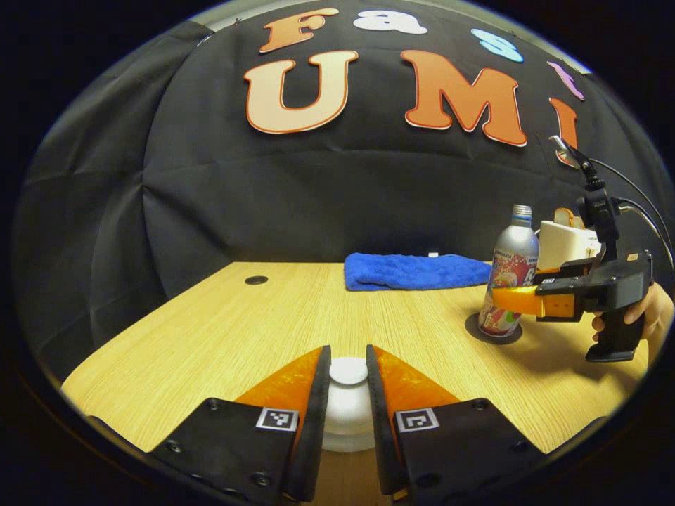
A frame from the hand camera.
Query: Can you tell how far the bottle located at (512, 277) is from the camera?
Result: 8.2 in
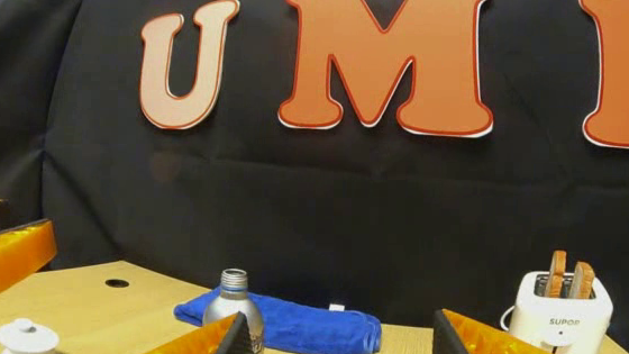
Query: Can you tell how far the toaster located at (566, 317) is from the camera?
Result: 11.2 in
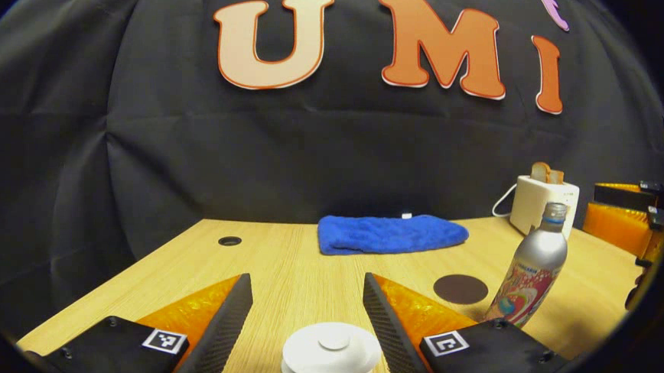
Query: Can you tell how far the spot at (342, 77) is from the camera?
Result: 21.0 in
